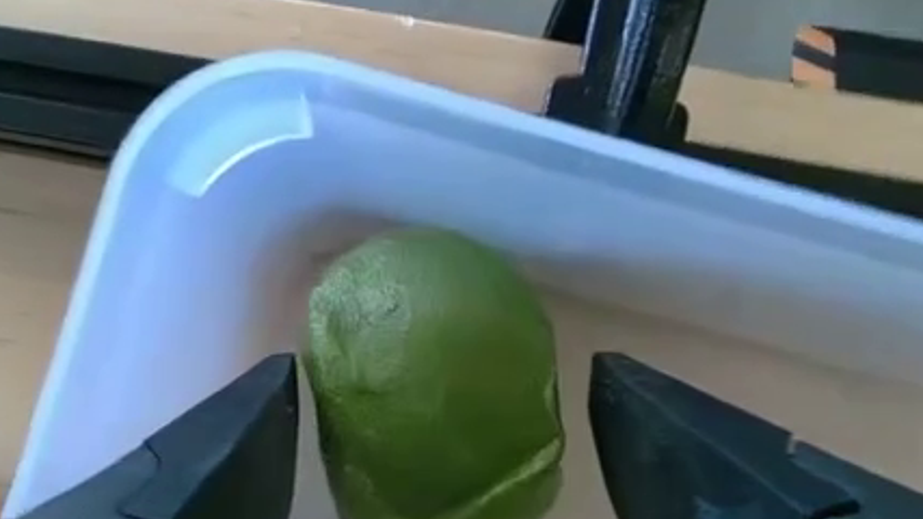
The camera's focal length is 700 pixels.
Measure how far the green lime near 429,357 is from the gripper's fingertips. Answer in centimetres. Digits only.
1.3

